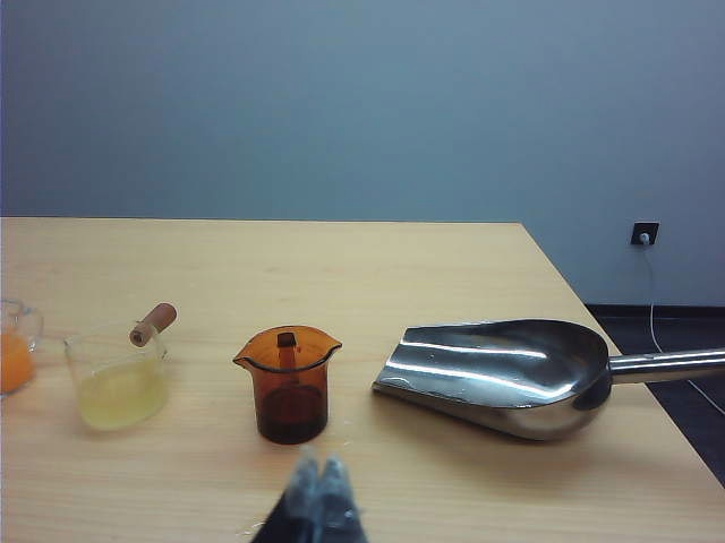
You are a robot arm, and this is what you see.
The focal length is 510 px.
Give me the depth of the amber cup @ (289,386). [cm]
32.8cm
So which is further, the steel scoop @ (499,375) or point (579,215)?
Point (579,215)
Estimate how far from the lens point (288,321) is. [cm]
50.1cm
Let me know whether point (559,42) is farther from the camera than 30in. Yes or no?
Yes
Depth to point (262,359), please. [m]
0.344m
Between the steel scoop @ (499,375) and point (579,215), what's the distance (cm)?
167.8cm
